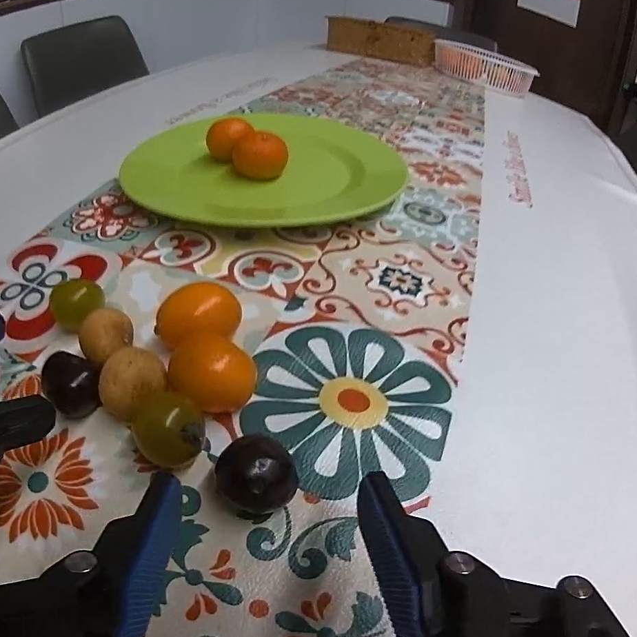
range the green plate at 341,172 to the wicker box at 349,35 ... 0.811 m
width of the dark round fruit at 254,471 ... 0.028 m
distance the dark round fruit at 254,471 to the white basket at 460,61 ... 1.004 m
